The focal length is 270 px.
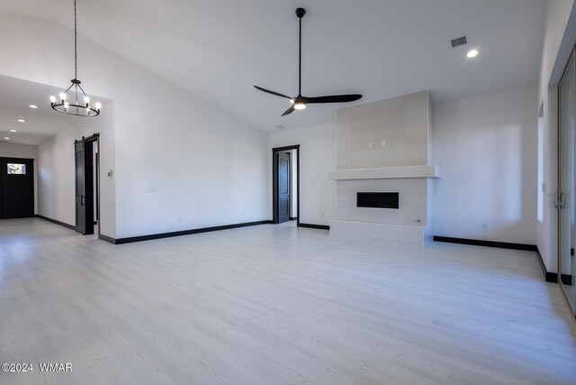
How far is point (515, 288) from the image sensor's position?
3.42m

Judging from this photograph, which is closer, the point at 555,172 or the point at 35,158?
the point at 555,172

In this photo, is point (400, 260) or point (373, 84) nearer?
point (400, 260)

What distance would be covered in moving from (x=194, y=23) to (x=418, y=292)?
545 cm

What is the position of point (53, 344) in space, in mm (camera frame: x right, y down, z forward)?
(-1907, 1237, 2234)

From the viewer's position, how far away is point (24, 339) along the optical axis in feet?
7.59

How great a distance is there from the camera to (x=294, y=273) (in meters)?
4.03

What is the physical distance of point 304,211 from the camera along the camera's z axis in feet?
28.7

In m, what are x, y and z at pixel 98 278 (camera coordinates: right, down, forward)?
(-2.67, 1.21, 3.88)

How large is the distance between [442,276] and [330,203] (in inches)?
174

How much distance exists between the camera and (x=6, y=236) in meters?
7.16

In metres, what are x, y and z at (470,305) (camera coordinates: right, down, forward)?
(1.95, 1.20, 2.94)

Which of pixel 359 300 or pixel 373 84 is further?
pixel 373 84

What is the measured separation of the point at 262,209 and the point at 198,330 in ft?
23.3

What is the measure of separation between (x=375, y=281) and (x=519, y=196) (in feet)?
13.2

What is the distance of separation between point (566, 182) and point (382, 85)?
356 cm

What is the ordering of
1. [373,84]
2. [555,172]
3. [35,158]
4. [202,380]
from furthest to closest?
[35,158] > [373,84] > [555,172] > [202,380]

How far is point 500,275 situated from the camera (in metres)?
3.93

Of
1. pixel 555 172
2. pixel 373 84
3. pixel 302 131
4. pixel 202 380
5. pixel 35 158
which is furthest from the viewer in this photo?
pixel 35 158

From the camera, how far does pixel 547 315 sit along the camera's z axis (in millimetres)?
2725

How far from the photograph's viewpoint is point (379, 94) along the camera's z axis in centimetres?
619

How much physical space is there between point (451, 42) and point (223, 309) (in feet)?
16.7

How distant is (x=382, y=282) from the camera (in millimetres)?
3635
